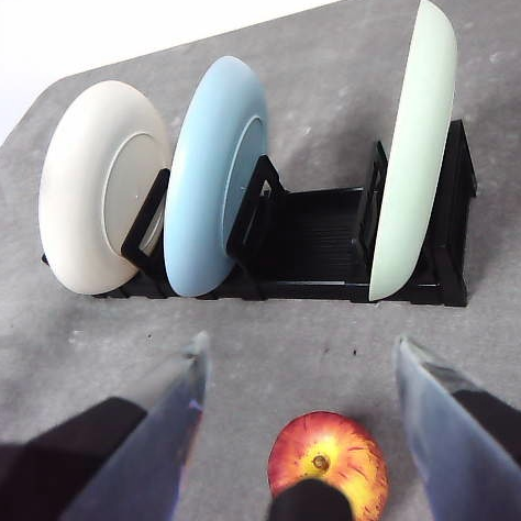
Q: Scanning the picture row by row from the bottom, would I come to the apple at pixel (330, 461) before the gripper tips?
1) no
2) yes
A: 2)
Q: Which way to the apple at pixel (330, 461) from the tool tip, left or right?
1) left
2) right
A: 2)
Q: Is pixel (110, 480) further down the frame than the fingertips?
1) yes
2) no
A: 1)
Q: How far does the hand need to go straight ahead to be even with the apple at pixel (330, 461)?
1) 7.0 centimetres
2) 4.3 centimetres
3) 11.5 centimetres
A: 3)
